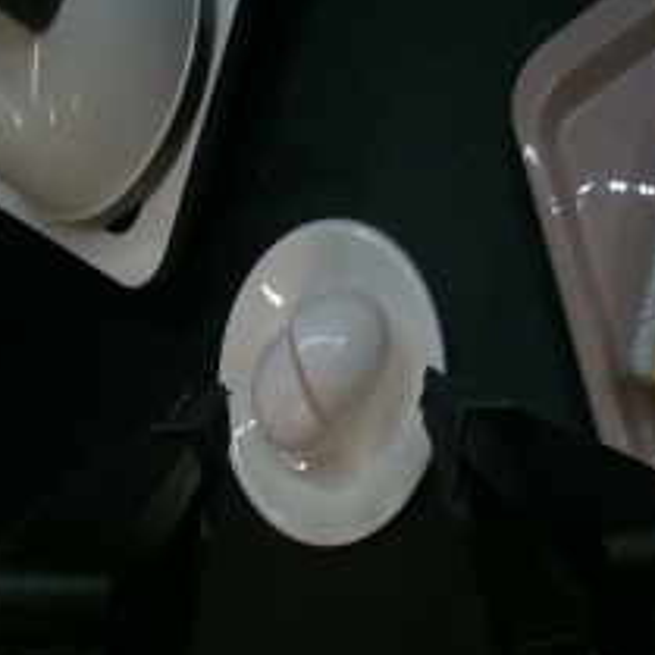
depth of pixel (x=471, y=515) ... 12 cm
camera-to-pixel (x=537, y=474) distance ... 9 cm
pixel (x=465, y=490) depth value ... 12 cm
